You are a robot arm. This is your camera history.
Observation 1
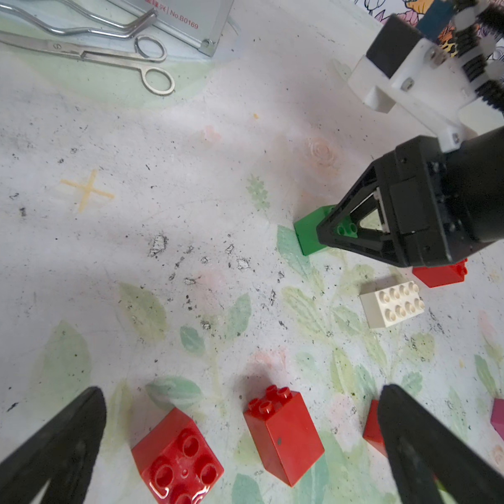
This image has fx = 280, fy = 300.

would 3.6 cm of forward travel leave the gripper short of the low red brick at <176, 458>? No.
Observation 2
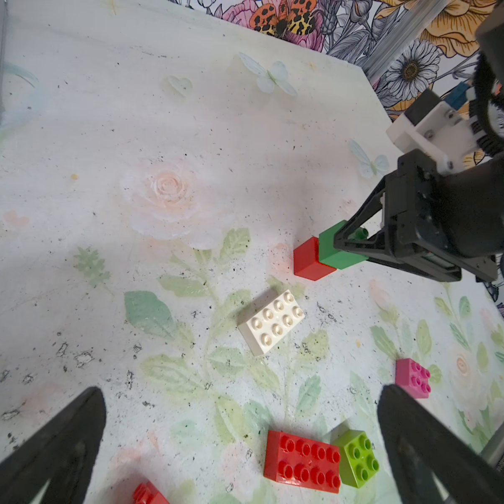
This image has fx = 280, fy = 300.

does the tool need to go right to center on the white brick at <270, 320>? Yes.
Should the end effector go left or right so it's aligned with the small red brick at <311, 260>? right
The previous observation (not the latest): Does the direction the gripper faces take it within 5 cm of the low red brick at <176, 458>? No.
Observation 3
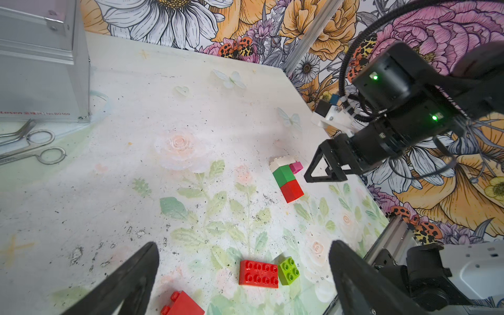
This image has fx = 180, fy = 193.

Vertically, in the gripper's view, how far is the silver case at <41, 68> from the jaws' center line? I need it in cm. 7.6 up
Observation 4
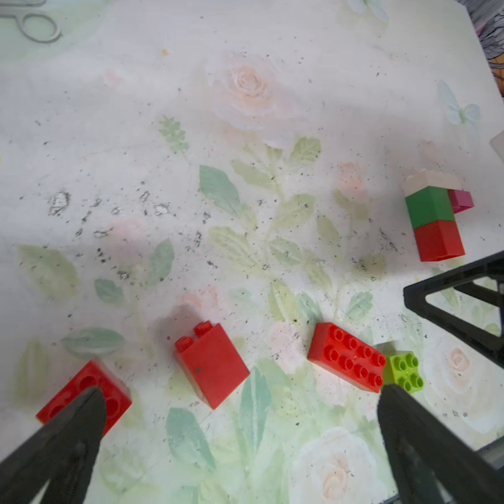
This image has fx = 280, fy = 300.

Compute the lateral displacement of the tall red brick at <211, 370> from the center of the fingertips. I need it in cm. 2.2 left
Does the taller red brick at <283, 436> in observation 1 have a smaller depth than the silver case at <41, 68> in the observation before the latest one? Yes.
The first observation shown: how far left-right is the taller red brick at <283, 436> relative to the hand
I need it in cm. 2.4 right
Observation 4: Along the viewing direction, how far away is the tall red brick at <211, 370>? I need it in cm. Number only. 17.9
